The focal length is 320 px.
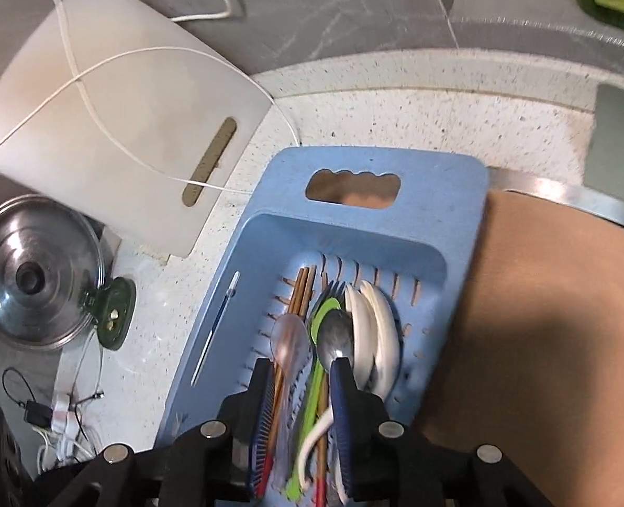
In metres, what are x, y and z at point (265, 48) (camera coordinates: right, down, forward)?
(-0.058, -0.273, 0.363)

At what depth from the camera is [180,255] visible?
41.5 cm

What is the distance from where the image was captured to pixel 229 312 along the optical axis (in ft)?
0.851

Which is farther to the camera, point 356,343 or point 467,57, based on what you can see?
point 467,57

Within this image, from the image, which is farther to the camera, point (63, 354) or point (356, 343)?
point (63, 354)

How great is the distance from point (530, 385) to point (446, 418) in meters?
0.058

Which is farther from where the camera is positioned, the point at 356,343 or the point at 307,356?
the point at 307,356

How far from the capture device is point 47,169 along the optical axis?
26.9cm

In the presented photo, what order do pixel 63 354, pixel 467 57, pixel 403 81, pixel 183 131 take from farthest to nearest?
pixel 63 354 > pixel 183 131 > pixel 403 81 > pixel 467 57

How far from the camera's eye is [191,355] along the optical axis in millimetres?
238

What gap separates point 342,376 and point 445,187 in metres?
0.126

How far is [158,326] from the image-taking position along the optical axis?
0.408 metres

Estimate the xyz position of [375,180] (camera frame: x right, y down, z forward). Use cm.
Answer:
(4.2, -4.9, 21.1)

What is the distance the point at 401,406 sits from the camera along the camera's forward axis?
14.1cm

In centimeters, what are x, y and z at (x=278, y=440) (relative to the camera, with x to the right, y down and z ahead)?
(-2.9, 16.0, 24.5)

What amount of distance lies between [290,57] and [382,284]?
319mm

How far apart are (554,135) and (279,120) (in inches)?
13.64

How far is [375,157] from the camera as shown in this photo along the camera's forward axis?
0.214m

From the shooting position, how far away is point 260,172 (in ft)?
1.324

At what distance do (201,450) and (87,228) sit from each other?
1.991 feet

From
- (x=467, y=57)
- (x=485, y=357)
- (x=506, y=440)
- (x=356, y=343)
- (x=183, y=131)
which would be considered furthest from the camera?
(x=183, y=131)

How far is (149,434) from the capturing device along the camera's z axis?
1.128ft

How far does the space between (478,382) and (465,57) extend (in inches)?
11.12
